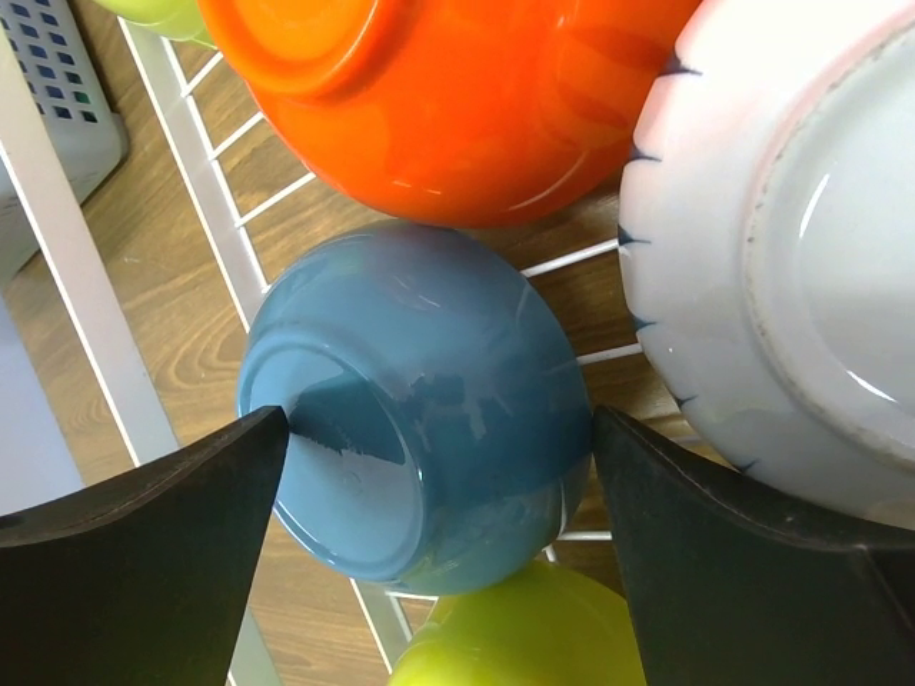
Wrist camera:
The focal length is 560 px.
Q1. Between the yellow-green bowl near (x=515, y=645) and the blue bowl near (x=416, y=415), which object is the closer one to the gripper's fingertips?
A1. the blue bowl

Q2. Does the red-orange bowl near (x=458, y=100) lie farther from the camera than the yellow-green bowl near (x=515, y=645), or closer to it?
A2. closer

Q3. Tell me whether the dish rack near (x=188, y=172) needs to go down or up in the image to reach the blue bowl near (x=416, y=415).
A3. down

Q4. Compared to the striped bowl near (x=772, y=257), is the red-orange bowl near (x=458, y=100) more to the left or to the right in this photo?
A4. left

Q5. quick one: does the blue bowl near (x=416, y=415) move right or left to get to the dish rack near (x=188, y=172)?
A5. left

Q6. Starting from the blue bowl near (x=416, y=415), which way in the image do you go to reach the striped bowl near (x=772, y=257): up or down?
A6. up

